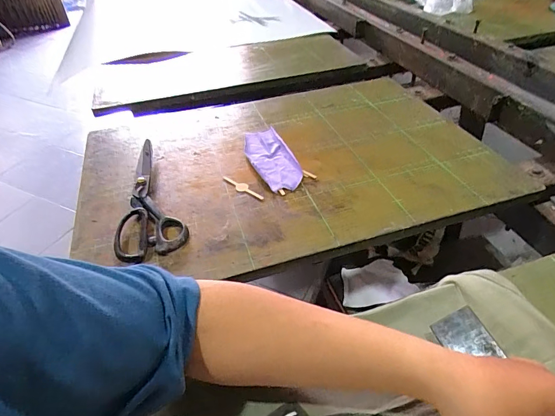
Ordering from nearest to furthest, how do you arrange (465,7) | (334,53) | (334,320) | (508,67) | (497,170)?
(334,320), (497,170), (508,67), (334,53), (465,7)

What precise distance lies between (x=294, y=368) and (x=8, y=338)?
17.3 centimetres

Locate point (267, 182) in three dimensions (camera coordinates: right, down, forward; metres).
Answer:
(-0.015, -0.036, 0.519)

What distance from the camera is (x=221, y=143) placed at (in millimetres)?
617

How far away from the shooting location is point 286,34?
1.334 m

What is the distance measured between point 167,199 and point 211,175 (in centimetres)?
7.7

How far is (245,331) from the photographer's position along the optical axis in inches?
10.23

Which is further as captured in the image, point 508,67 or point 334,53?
point 334,53

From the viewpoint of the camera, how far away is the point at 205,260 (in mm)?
419

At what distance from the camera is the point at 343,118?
26.28 inches

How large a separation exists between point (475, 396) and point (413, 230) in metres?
0.246

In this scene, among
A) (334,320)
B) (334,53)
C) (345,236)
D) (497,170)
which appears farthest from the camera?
(334,53)

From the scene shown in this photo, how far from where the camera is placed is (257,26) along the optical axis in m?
1.281

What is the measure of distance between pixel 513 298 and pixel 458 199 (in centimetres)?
17.0

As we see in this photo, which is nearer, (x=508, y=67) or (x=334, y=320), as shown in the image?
(x=334, y=320)

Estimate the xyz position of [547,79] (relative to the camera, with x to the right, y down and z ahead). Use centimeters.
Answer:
(51.2, -24.4, 69.4)

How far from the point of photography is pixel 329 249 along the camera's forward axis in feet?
1.397

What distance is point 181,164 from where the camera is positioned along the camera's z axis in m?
0.579

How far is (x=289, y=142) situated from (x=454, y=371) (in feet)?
1.478

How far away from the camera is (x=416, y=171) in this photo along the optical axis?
53.8 centimetres

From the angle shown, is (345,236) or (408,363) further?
(345,236)

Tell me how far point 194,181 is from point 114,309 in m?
0.336

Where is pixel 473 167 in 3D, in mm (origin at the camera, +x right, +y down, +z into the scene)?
(290, -60, 539)
